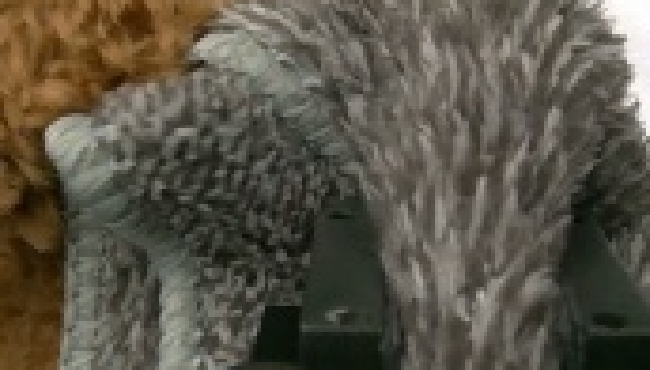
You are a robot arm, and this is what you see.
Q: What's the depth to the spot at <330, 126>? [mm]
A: The spot at <330, 126> sits about 103 mm away.
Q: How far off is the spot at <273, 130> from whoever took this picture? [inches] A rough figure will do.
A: Close to 4 in.
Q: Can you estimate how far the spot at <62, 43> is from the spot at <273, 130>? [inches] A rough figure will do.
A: It's about 2 in.
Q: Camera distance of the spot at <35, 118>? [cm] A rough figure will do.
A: Around 12 cm.
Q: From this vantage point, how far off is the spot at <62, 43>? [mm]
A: 130 mm or so.
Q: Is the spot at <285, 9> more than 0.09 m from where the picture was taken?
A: yes
